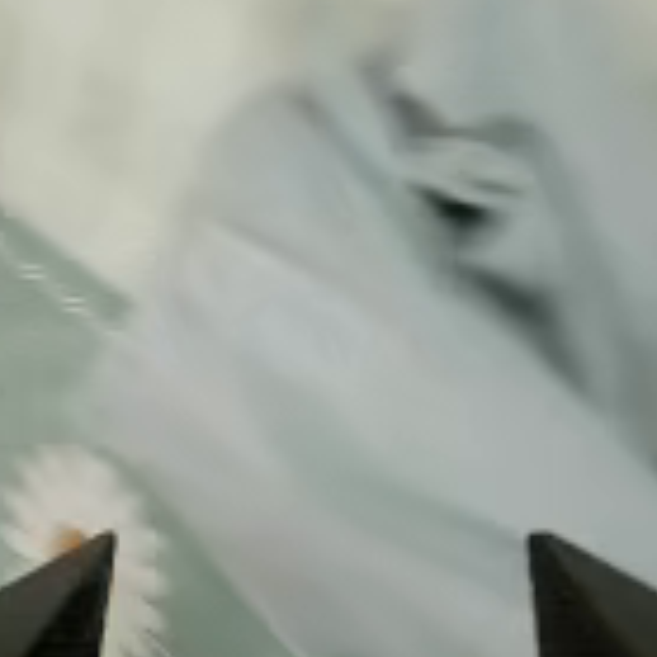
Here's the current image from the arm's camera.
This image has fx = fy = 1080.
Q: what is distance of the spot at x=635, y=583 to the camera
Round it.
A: Around 7in.
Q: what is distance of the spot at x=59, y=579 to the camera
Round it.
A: Around 7in.
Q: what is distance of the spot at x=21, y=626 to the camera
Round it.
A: Around 6in.
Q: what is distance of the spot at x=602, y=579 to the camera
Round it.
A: Around 7in.
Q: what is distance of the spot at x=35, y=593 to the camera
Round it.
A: Around 6in.
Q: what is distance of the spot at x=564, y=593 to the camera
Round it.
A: Around 7in.
